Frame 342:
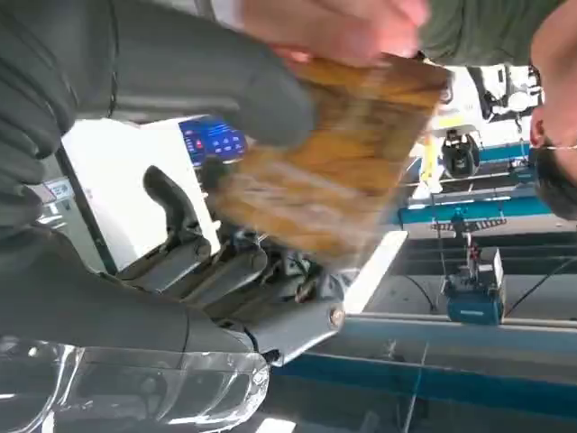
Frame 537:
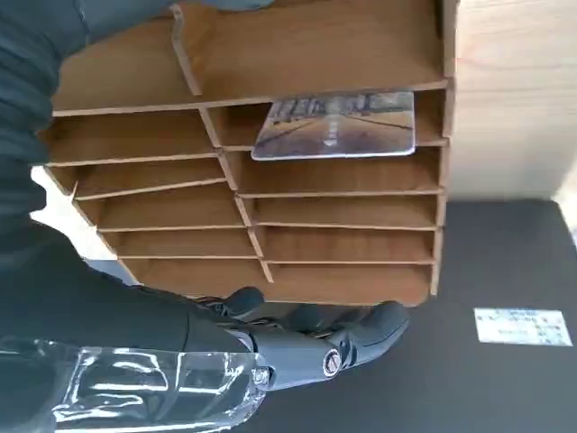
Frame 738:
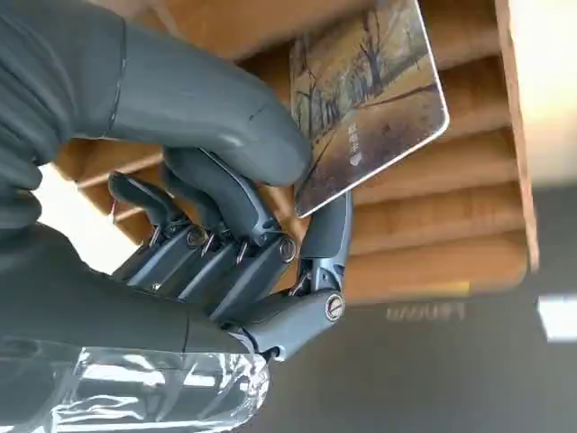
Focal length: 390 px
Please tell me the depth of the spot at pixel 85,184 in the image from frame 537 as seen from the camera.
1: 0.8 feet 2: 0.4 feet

1: 0.8 feet

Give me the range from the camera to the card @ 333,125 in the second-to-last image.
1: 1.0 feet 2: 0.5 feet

2: 0.5 feet

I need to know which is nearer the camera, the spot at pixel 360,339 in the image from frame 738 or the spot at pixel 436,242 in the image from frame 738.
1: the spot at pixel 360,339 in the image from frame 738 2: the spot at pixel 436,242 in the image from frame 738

2: the spot at pixel 436,242 in the image from frame 738

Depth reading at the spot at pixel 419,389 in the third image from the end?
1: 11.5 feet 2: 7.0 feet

2: 7.0 feet

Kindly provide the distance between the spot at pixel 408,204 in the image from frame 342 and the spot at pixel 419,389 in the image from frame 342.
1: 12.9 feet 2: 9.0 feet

2: 9.0 feet

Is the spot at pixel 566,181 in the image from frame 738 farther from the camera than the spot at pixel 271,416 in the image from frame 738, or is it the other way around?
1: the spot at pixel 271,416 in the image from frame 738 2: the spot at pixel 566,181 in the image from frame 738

2: the spot at pixel 566,181 in the image from frame 738

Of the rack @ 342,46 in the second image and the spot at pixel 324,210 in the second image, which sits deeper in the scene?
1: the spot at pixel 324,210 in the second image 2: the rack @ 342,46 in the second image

1: the spot at pixel 324,210 in the second image

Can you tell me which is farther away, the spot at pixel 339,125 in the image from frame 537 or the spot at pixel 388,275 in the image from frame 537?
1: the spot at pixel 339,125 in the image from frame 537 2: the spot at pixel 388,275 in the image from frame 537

2: the spot at pixel 388,275 in the image from frame 537

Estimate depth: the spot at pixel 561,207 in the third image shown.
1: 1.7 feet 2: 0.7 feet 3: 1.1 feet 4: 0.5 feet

3: 1.1 feet

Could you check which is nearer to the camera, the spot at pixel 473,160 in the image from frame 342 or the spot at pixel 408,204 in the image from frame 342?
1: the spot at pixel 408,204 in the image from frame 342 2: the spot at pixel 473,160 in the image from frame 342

2: the spot at pixel 473,160 in the image from frame 342

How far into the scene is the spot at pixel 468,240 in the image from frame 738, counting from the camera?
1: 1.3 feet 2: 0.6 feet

2: 0.6 feet

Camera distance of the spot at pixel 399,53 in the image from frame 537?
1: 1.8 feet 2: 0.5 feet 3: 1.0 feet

2: 0.5 feet

